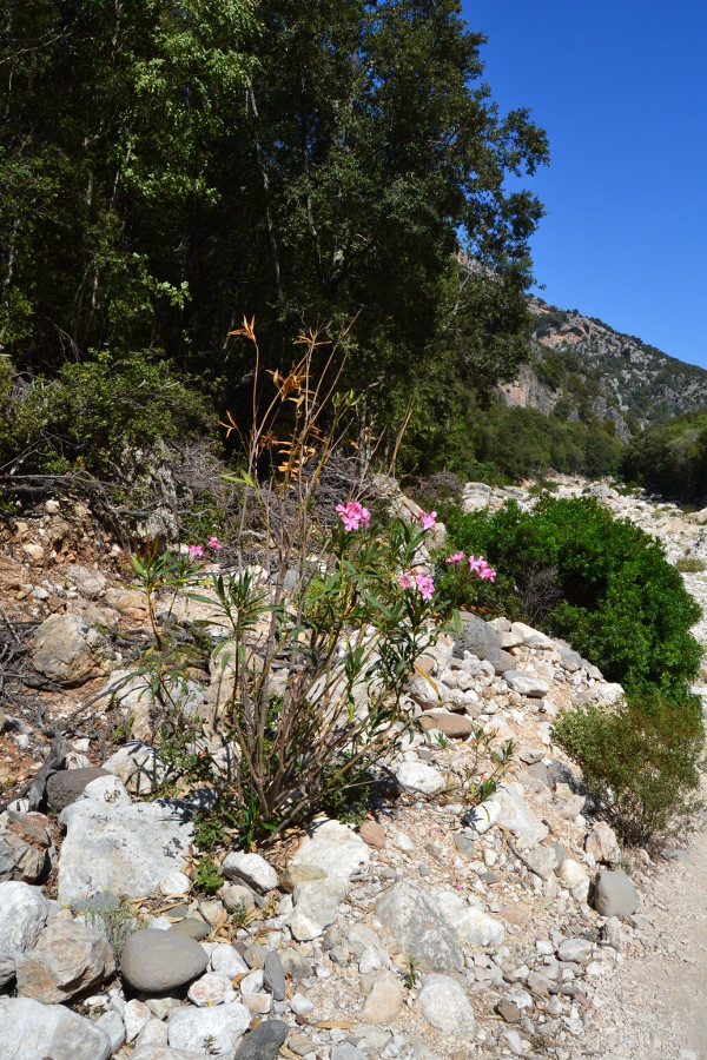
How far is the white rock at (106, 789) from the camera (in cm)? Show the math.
Edges: (78, 798), (131, 801)
Physical span ≈ 22.9 cm
Span in the image = √((131 − 78)² + (801 − 798)²) = 53 px
Focal length ≈ 700 px
Distance = focal length × physical span ÷ span in the image = 700 × 22.9 ÷ 53 = 302.5 cm
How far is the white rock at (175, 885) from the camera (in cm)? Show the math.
Edges: (159, 884), (190, 884)
Physical span ≈ 12.3 cm
Span in the image = 190 − 159 = 31 px
Distance = focal length × physical span ÷ span in the image = 700 × 12.3 ÷ 31 = 277.7 cm
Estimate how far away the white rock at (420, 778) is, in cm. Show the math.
Edges: (394, 772), (445, 784)
Physical span ≈ 27.7 cm
Span in the image = √((445 − 394)² + (784 − 772)²) = 52 px
Distance = focal length × physical span ÷ span in the image = 700 × 27.7 ÷ 52 = 372.9 cm
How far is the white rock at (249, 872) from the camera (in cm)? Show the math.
Edges: (224, 859), (277, 884)
Physical span ≈ 23.6 cm
Span in the image = √((277 − 224)² + (884 − 859)²) = 59 px
Distance = focal length × physical span ÷ span in the image = 700 × 23.6 ÷ 59 = 280.0 cm
